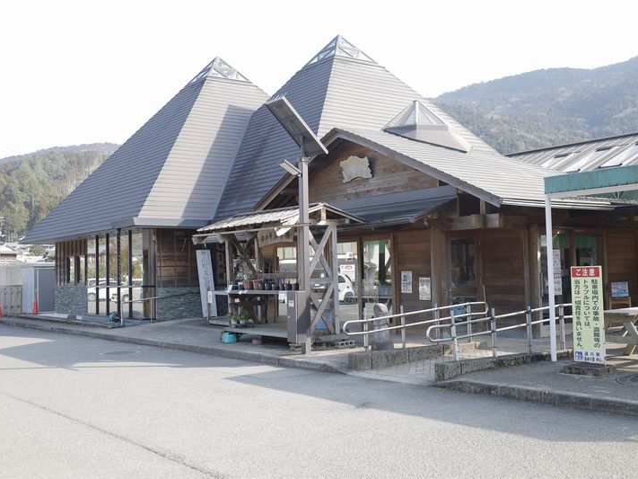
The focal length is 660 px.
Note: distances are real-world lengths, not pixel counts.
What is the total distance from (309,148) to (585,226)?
6.33 meters

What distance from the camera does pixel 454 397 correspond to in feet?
27.4

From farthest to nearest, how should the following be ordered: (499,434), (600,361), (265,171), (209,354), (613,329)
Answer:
1. (265,171)
2. (209,354)
3. (613,329)
4. (600,361)
5. (499,434)

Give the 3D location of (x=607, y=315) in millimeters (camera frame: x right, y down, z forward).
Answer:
(4166, 1103, 9658)

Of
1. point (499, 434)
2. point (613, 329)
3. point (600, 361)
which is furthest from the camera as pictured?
point (613, 329)

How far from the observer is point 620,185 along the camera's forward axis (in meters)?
8.79

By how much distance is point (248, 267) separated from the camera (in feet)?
53.2

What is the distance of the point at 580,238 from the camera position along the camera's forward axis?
14481 mm

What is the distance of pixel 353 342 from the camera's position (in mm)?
13303

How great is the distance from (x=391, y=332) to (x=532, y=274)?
3784mm

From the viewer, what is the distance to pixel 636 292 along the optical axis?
1568 cm

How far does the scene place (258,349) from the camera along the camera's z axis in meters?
13.3

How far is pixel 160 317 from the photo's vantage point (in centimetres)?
2076

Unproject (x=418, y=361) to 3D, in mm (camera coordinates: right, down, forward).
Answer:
(1687, 2068, 11257)

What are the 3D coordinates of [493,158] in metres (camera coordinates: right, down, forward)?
(4.60, -2.13, 17.52)

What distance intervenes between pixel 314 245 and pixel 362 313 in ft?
10.9

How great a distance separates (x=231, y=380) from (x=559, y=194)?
565cm

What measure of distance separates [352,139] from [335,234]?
3.02 metres

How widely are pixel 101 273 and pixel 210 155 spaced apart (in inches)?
230

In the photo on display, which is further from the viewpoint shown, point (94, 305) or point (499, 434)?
point (94, 305)

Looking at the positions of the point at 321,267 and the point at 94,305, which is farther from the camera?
the point at 94,305

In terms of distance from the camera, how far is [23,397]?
8.95m

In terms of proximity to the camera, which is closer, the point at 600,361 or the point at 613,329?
the point at 600,361
